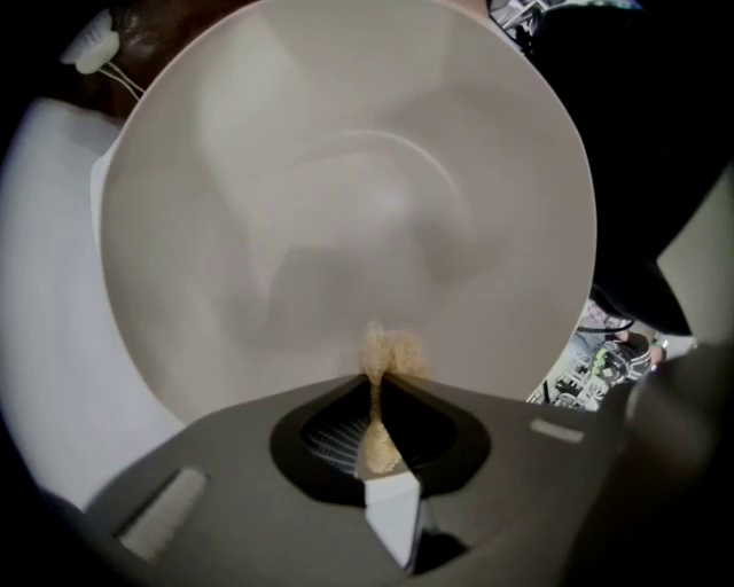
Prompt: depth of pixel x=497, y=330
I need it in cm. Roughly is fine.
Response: Approx. 15 centimetres.

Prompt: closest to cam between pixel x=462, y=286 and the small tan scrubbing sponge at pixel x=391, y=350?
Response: The small tan scrubbing sponge at pixel x=391, y=350.

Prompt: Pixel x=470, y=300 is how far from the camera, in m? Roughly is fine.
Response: Approx. 0.15 metres.

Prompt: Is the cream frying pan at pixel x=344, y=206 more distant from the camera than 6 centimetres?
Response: Yes.

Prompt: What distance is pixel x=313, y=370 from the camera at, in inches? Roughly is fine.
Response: Approx. 5 inches.

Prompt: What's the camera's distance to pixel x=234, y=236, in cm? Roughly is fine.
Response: Approx. 11 centimetres.

